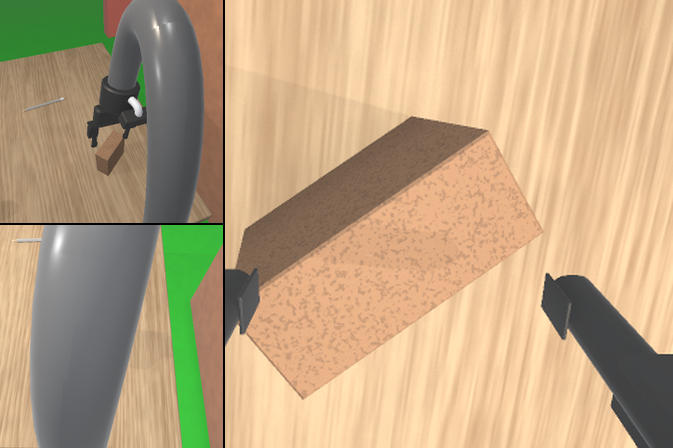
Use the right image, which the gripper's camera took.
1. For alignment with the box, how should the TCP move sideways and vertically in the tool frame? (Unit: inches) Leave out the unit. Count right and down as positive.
-0.2, -0.3
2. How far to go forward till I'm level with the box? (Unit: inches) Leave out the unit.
0.3
